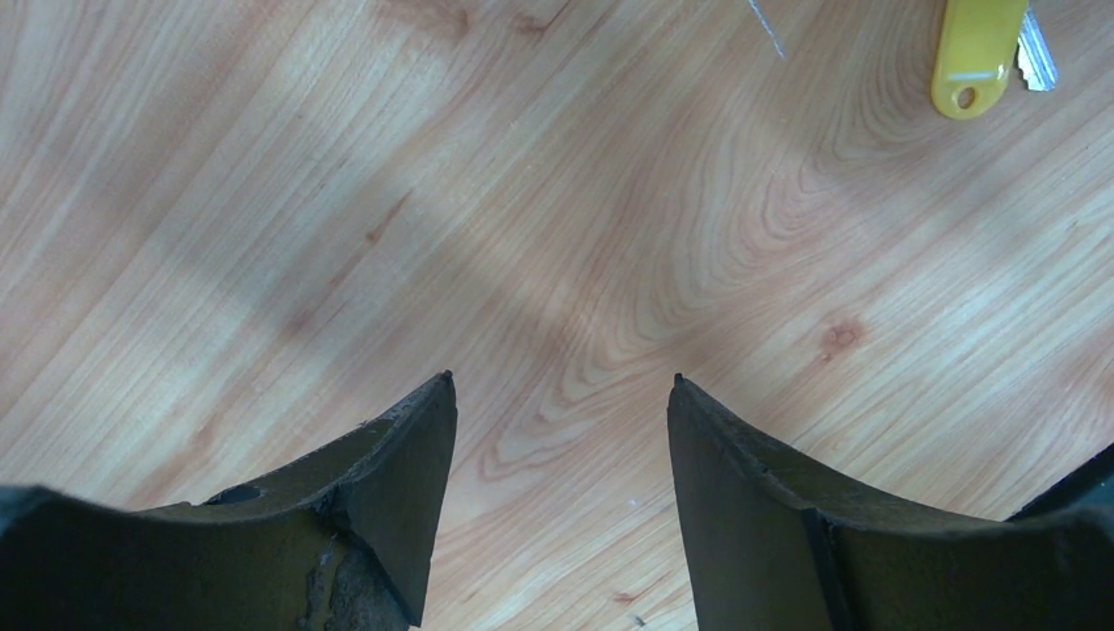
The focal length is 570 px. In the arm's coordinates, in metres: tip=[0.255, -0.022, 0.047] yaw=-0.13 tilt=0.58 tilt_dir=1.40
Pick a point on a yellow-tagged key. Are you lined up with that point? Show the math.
Yellow-tagged key: pixel (980, 29)
Spot straight below the gripper: (559, 335)
Gap right in the image ≈ 0.120 m
Gap up in the image ≈ 0.094 m
Image right, in the arm's axes = (cos(yaw), sin(yaw)) = (cos(-0.13), sin(-0.13)) = (0.992, -0.130)
Image up, in the arm's axes = (-sin(yaw), cos(yaw)) = (0.130, 0.992)
Move = gap right · image right + gap up · image up = 0.120 · (0.992, -0.130) + 0.094 · (0.130, 0.992) = (0.131, 0.078) m
Target = tip + move = (0.255, -0.022) + (0.131, 0.078) = (0.386, 0.056) m
Length of the move = √(0.131² + 0.078²) = 0.152 m
Lined up (within 0.02 m)? 0.152 ≥ 0.02, so no
